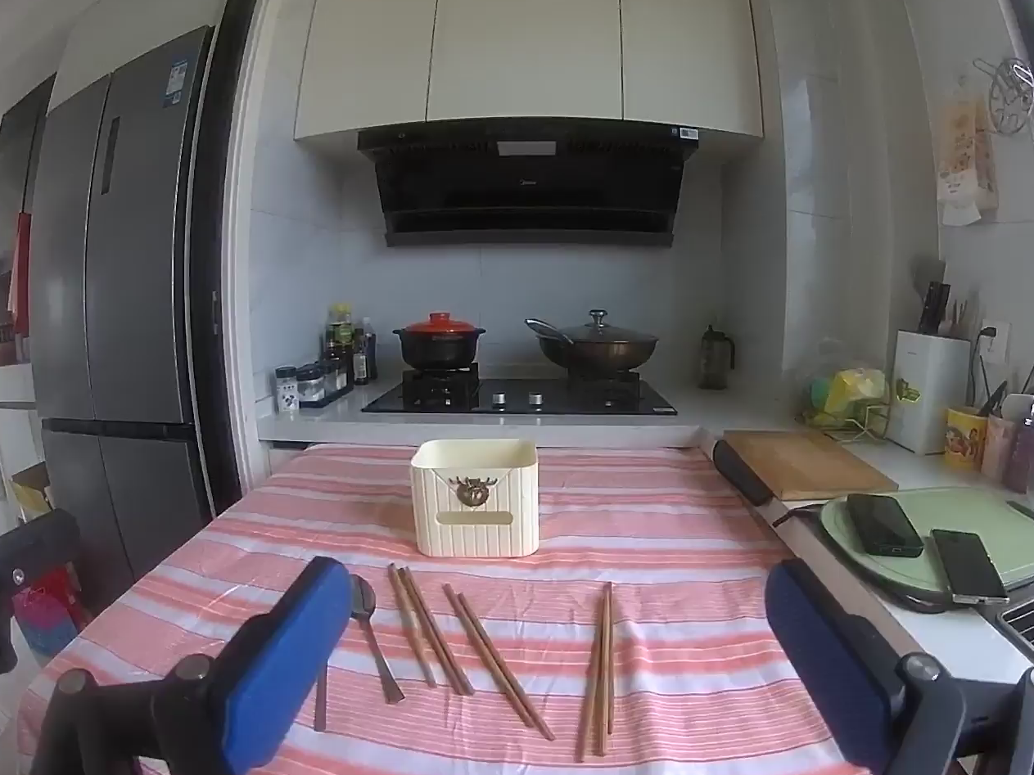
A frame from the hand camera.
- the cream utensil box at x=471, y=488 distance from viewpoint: 61.0 centimetres
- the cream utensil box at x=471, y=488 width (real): 15.8 centimetres
